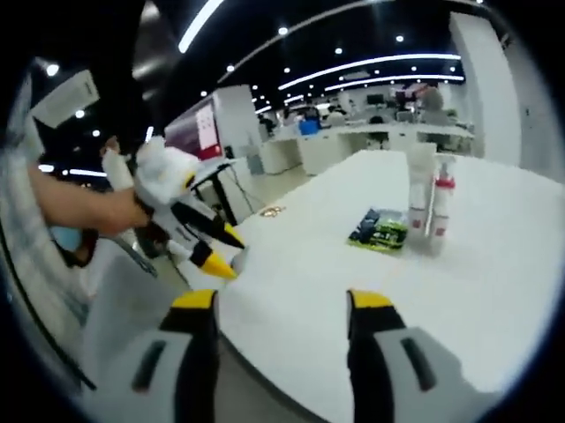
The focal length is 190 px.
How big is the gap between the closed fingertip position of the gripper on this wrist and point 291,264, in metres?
0.219

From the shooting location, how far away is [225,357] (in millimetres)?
187

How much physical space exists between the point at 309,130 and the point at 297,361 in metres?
3.258

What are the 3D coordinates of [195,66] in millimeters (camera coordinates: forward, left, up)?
(2578, 1773, 2917)

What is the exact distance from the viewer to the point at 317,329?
0.206 m

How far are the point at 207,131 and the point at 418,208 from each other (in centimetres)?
63.8

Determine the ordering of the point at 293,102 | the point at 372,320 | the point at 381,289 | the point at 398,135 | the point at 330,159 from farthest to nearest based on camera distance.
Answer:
the point at 293,102
the point at 330,159
the point at 398,135
the point at 381,289
the point at 372,320

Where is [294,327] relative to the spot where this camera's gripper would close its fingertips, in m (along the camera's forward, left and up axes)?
(0.090, -0.004, -0.107)

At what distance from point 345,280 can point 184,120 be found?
750 mm

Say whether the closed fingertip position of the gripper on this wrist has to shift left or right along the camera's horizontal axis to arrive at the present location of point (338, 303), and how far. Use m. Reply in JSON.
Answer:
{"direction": "right", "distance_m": 0.069}

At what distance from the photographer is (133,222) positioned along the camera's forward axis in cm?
17.6

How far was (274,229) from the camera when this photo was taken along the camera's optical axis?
0.478 meters

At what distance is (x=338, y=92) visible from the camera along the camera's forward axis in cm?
472.7

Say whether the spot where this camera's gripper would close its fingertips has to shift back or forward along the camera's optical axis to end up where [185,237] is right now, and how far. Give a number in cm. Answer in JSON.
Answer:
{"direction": "forward", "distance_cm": 7.5}

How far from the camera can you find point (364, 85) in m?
4.459

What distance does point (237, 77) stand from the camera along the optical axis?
3907mm

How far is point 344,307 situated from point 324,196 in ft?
1.343

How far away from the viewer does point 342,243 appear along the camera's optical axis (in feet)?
1.165

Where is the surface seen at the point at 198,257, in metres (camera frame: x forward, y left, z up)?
(0.199, 0.101, -0.057)

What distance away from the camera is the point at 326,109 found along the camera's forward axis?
480.3 cm

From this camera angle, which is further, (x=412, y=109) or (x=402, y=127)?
(x=412, y=109)

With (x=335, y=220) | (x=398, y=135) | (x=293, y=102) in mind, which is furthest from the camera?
(x=293, y=102)

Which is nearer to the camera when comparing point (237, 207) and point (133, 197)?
point (133, 197)

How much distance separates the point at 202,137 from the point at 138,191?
48.1cm

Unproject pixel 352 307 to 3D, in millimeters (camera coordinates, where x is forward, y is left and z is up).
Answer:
(84, -37, -53)

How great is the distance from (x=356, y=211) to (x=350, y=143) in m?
2.760

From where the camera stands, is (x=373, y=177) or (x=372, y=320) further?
(x=373, y=177)
